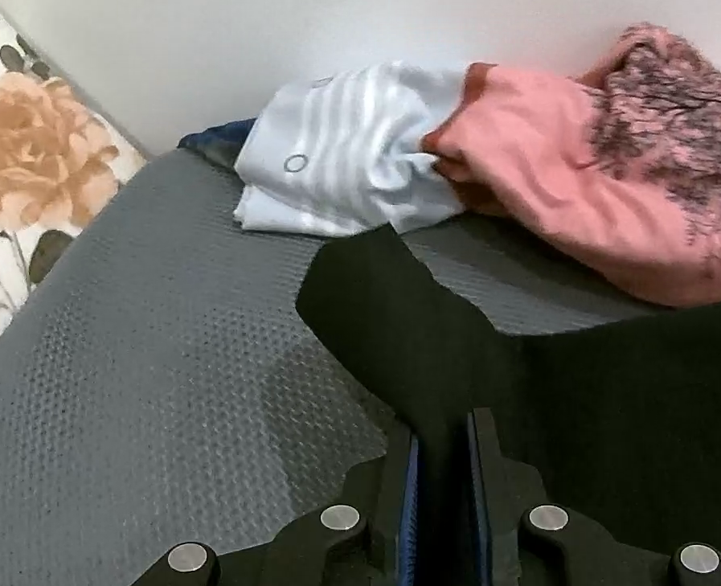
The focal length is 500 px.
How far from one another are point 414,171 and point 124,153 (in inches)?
9.81

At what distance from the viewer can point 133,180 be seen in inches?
13.23

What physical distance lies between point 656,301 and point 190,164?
1.132ft

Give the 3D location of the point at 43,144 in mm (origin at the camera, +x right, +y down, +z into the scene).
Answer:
(-241, -107, 301)

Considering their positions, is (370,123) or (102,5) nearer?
(370,123)

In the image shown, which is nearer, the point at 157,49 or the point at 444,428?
the point at 444,428

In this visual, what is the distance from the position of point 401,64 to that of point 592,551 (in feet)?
1.01

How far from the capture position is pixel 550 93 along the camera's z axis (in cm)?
28.6

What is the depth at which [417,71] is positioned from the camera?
29.8 cm

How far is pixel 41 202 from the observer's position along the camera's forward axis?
0.921 ft

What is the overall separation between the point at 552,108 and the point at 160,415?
0.28 m

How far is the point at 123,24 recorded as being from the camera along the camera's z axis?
0.37 metres

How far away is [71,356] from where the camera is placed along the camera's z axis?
0.723ft

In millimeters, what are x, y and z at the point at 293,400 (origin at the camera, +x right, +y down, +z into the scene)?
(-31, 49, 220)

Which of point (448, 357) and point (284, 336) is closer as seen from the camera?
point (448, 357)

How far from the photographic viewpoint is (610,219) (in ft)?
0.83

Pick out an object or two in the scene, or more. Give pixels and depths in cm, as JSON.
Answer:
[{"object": "pink shirt", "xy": [600, 181], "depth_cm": 26.6}, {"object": "black pants", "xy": [694, 391], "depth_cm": 13.4}, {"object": "grey bed", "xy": [133, 374], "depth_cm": 21.9}]

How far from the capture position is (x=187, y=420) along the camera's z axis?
205 millimetres
